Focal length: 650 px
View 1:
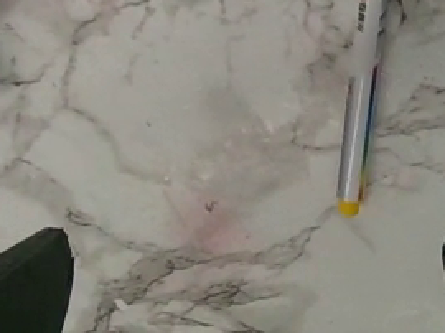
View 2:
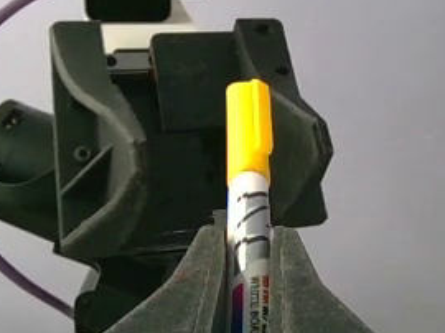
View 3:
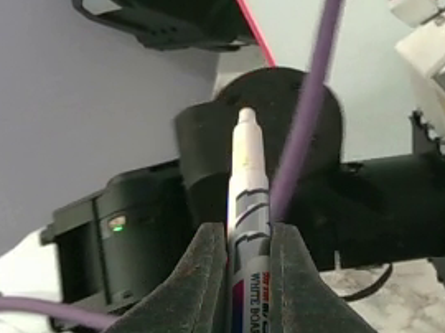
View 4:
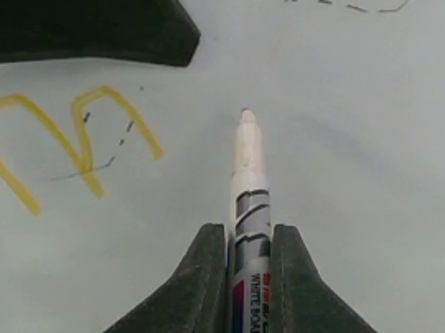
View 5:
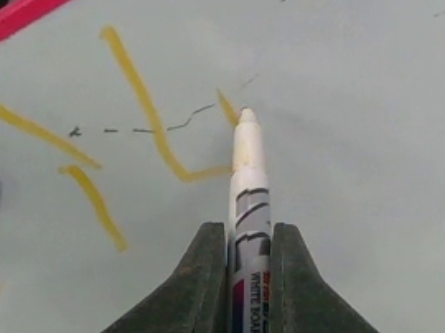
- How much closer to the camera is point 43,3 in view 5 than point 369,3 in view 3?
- 306 mm
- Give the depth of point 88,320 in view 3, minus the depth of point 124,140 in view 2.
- 101 mm
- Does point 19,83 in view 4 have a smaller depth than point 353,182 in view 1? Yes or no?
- yes
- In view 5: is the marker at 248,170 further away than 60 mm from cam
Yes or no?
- yes
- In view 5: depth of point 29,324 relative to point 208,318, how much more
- about 146 mm
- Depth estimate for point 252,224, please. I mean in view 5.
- about 141 mm
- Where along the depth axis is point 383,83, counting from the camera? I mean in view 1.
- about 237 mm
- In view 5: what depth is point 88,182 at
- about 203 mm
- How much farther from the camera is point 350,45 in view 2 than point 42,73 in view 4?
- 523 mm
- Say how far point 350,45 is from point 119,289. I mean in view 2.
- about 451 mm
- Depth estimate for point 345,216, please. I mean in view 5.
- about 232 mm
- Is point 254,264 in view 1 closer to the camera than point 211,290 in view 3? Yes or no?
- no
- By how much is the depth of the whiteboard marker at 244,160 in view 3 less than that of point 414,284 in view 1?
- 112 mm
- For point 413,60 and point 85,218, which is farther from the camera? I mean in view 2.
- point 413,60
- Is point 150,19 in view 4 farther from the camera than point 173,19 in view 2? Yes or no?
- no
